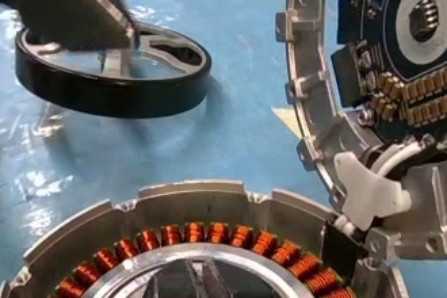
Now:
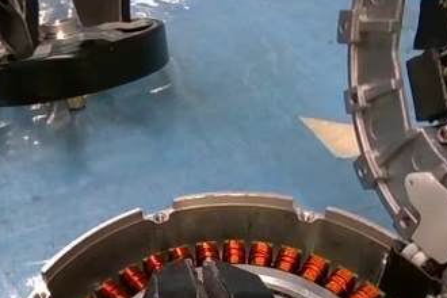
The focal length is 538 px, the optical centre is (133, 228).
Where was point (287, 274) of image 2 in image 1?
[240, 249]
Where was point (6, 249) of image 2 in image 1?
[2, 244]
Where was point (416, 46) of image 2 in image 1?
[338, 41]
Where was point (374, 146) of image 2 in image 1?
[312, 132]
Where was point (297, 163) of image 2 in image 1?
[267, 151]
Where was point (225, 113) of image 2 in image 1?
[203, 109]
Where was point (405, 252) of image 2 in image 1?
[337, 223]
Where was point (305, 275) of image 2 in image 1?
[254, 249]
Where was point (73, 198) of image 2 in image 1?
[63, 195]
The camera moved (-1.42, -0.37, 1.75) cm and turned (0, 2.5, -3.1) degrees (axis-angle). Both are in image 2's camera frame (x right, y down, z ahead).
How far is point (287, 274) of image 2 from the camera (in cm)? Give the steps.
In image 1: (240, 249)
Lens distortion: small
Without the rotation = (240, 249) rotated by (0, -2.5, 3.1) degrees = (215, 254)
Shift in x = 215 − 287 = -72 px
Pixels from centre = 215 − 133 = 82 px
Depth = (focal length × move right − pixels from centre × move ahead) ÷ shift = (538 × (-1.42) − 82 × 1.75) ÷ (-72) = (-763.96 − 143.5) ÷ (-72) = -907.46 ÷ (-72) = 12.6 cm
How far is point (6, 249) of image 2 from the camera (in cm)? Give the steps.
In image 1: (2, 244)
Lens distortion: small
Without the rotation = (2, 244) rotated by (0, -2.5, 3.1) degrees = (-24, 236)
Shift in x = -24 − 6 = -30 px
Pixels from centre = -24 − 133 = -157 px
Depth = (focal length × move right − pixels from centre × move ahead) ÷ shift = (538 × (-1.42) − (-157) × 1.75) ÷ (-30) = (-763.96 − (-274.75)) ÷ (-30) = -489.21 ÷ (-30) = 16.3 cm
